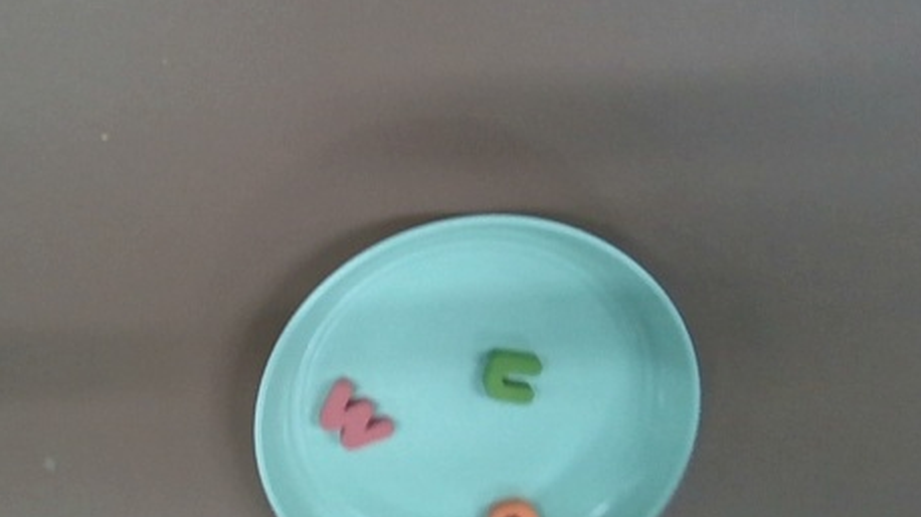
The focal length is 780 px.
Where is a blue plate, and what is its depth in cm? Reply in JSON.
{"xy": [409, 318], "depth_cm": 34.9}
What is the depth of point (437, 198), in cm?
33.5
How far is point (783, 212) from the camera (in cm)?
34.5
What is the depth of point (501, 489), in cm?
38.4
